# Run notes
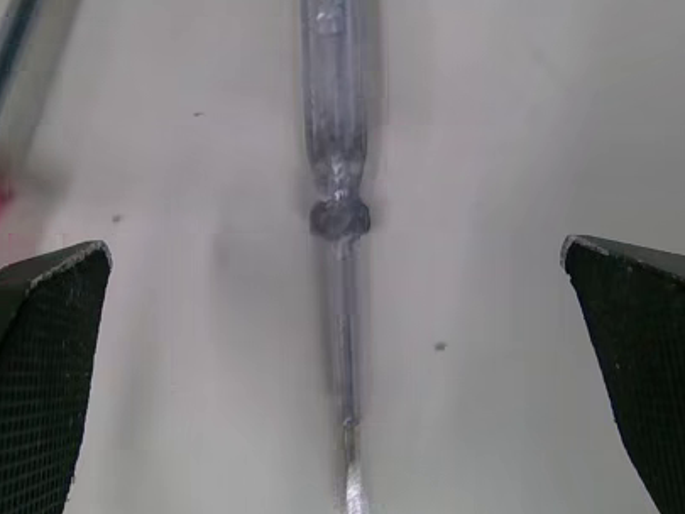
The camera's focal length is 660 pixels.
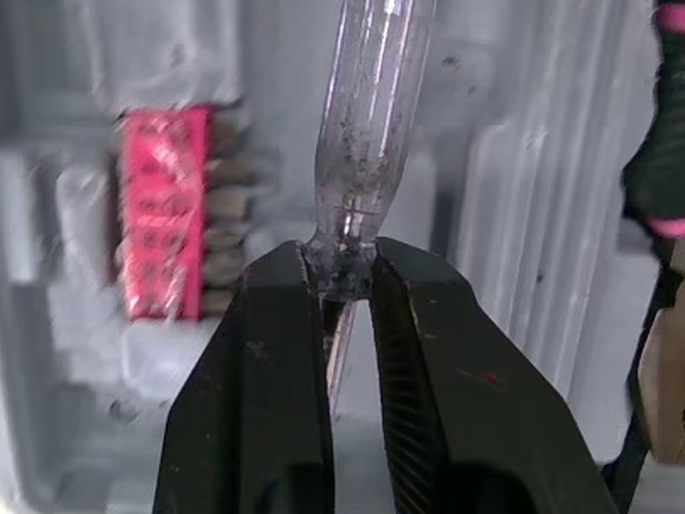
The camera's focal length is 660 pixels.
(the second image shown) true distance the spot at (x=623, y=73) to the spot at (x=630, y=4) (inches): 0.5
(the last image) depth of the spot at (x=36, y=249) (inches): 5.4
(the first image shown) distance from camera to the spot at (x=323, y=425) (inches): 5.0
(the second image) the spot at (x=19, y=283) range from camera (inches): 5.6
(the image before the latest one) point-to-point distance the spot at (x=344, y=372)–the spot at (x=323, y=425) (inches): 0.4
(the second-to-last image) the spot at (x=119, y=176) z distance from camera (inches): 4.6
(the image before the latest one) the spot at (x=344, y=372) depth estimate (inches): 5.1
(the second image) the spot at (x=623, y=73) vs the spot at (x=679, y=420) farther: spot at (x=679, y=420)
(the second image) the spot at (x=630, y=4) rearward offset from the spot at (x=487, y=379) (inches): 1.9
